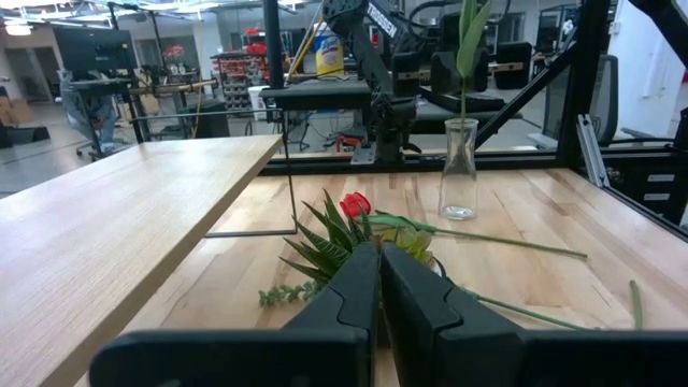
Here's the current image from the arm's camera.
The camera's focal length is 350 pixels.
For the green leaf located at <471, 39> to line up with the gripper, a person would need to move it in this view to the left.
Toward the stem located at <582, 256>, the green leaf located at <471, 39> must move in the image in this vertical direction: down.
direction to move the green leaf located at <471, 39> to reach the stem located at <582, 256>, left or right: right
